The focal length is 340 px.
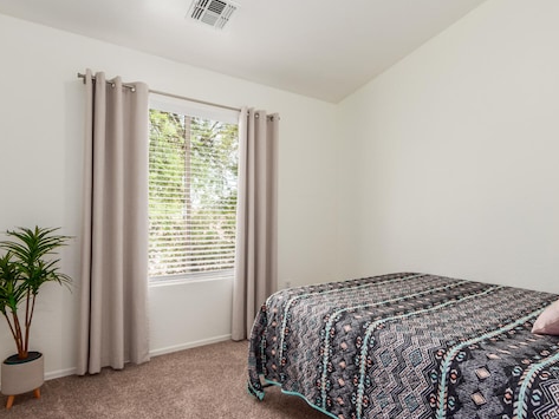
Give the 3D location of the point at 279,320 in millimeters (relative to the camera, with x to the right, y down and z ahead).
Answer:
(8, 665, 2049)

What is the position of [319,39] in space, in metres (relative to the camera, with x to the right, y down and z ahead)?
(0.34, -1.41, 2.84)

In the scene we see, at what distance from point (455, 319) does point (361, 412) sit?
2.04ft

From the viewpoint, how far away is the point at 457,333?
139 centimetres

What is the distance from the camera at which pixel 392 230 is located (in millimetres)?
3217

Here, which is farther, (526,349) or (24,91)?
(24,91)

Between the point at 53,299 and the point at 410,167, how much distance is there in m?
3.06

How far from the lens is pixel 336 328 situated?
5.50 feet

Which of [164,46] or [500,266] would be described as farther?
[164,46]

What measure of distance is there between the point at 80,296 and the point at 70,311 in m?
0.17

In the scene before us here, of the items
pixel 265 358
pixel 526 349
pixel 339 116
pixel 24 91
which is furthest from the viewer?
pixel 339 116

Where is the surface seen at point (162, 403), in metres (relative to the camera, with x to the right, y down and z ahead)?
(-0.72, 1.22, 2.21)

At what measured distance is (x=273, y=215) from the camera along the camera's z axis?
3489mm

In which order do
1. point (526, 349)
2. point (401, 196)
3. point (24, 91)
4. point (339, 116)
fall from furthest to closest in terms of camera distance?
point (339, 116)
point (401, 196)
point (24, 91)
point (526, 349)

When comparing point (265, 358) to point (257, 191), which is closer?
point (265, 358)

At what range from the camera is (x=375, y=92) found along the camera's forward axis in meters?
3.47

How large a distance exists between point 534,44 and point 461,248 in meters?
1.48

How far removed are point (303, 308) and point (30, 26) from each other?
2.78 m

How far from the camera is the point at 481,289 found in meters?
2.17

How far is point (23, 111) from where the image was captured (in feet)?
8.54

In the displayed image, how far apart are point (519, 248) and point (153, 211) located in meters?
2.85

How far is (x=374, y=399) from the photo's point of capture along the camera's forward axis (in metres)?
1.42

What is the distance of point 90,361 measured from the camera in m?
2.63
